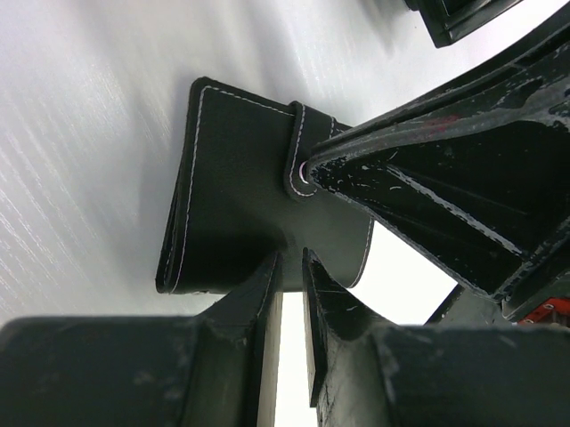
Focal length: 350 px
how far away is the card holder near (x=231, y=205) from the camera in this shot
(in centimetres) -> 13
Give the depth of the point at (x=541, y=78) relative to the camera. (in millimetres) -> 77
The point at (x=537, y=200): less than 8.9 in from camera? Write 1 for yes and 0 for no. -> 1
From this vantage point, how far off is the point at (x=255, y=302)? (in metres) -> 0.09
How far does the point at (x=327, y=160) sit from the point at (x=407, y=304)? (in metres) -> 0.17
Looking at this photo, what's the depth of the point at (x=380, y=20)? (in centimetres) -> 19
